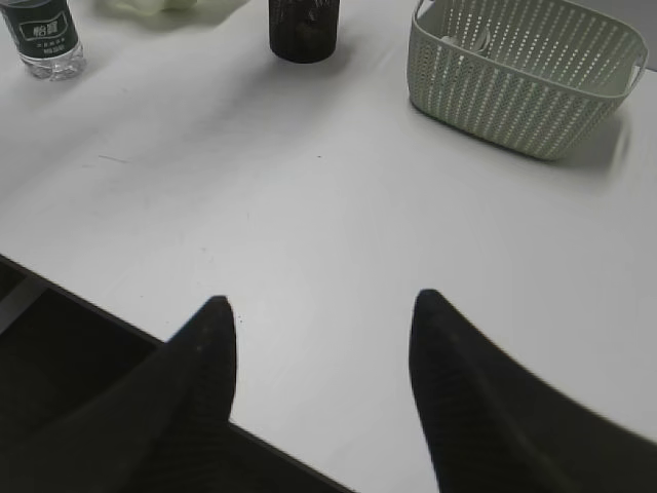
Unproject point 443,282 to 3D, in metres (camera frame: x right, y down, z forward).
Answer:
(0.089, 0.044, 0.398)

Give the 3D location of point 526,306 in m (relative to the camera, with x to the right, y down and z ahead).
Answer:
(0.150, 0.061, 0.389)

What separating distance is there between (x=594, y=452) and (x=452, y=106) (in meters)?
0.46

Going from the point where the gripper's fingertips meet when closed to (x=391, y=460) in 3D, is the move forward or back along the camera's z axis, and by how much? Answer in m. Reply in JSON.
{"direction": "forward", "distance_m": 0.195}

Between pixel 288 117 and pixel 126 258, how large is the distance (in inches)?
8.27

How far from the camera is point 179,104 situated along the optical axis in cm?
50.6

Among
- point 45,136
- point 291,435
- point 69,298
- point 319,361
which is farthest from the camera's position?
point 45,136

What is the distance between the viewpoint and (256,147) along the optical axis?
0.48m

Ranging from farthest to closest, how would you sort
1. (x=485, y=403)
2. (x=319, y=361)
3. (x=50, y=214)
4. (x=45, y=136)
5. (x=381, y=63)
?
1. (x=381, y=63)
2. (x=45, y=136)
3. (x=50, y=214)
4. (x=319, y=361)
5. (x=485, y=403)

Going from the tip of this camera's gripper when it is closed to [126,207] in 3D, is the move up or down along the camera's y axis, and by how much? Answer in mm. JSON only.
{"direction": "up", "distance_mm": 42}

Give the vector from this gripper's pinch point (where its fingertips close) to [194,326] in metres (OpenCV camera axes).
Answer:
(-0.026, -0.006, -0.021)

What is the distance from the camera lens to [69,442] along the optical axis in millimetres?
65

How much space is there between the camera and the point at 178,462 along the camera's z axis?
0.08 metres

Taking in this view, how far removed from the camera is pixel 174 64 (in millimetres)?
544

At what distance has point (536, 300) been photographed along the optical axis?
0.39 metres

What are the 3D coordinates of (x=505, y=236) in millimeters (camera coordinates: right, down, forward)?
(149, 8, 431)

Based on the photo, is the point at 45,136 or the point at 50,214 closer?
the point at 50,214

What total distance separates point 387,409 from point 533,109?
0.29 meters

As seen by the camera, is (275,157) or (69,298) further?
(275,157)

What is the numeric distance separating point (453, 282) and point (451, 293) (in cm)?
1.0

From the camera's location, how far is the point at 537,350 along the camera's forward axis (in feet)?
1.21

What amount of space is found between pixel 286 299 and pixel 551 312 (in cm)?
20.2

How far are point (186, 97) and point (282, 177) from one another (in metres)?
0.15

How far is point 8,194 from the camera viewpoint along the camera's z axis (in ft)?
1.39

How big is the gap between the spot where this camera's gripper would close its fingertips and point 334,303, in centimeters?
26.1

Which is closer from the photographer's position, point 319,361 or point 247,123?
point 319,361

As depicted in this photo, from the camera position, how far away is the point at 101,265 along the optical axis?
388 millimetres
